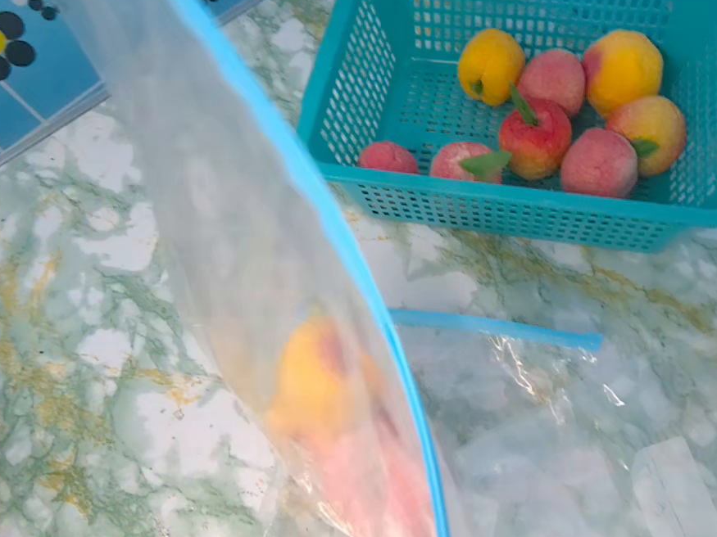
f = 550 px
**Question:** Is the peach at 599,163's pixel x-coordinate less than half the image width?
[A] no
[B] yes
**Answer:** [A]

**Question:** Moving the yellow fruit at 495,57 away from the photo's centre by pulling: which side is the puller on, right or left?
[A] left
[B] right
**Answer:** [B]

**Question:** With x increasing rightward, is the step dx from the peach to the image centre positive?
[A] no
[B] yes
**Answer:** [A]

